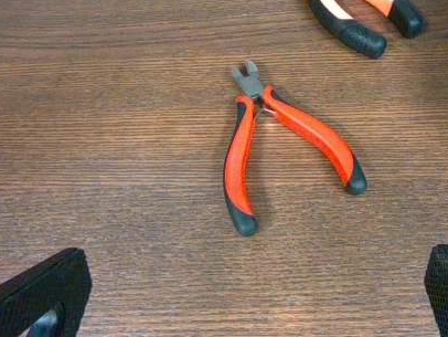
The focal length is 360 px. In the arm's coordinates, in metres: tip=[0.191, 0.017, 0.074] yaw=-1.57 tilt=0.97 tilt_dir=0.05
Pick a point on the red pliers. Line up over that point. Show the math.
Red pliers: at (307, 126)
Spot straight below the gripper: (271, 298)
Gap right in the picture ≈ 0.021 m
Gap up in the picture ≈ 0.088 m
Picture right, in the arm's axes = (cos(yaw), sin(yaw)) = (cos(-1.57), sin(-1.57)) = (0.001, -1.000)
Picture up, in the arm's axes = (-sin(yaw), cos(yaw)) = (1.000, 0.001)
Move = gap right × picture right + gap up × picture up = 0.021 × (0.001, -1.000) + 0.088 × (1.000, 0.001) = (0.088, -0.021) m
Target = tip + move = (0.191, 0.017) + (0.088, -0.021) = (0.279, -0.004) m
Length of the move = √(0.088² + (-0.021)²) = 0.090 m
Already lined up (within 0.02 m)? 0.090 ≥ 0.02, so no
